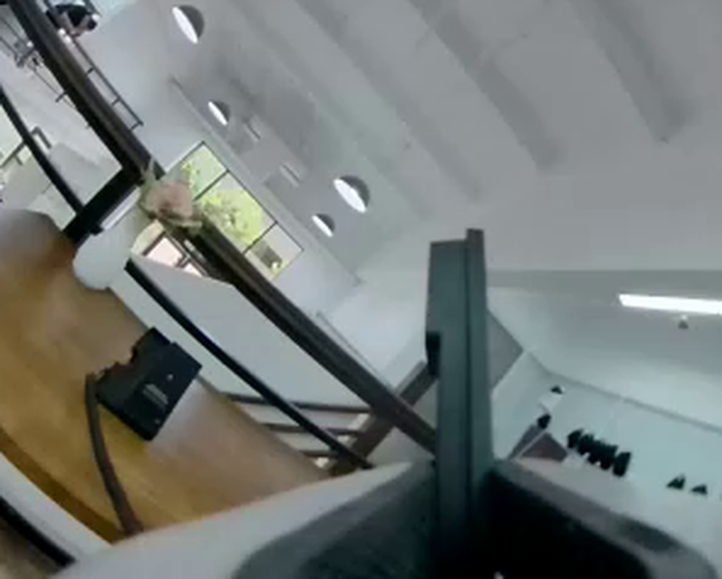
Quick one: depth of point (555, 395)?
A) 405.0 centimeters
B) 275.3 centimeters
A) 405.0 centimeters

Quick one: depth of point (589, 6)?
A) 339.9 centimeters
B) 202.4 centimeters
B) 202.4 centimeters

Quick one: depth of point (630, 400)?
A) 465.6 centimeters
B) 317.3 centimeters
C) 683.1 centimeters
B) 317.3 centimeters

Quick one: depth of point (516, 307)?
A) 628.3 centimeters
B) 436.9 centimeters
B) 436.9 centimeters

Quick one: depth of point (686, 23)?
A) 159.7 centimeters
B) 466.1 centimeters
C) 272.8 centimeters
A) 159.7 centimeters

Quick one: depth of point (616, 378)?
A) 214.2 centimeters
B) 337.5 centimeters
B) 337.5 centimeters

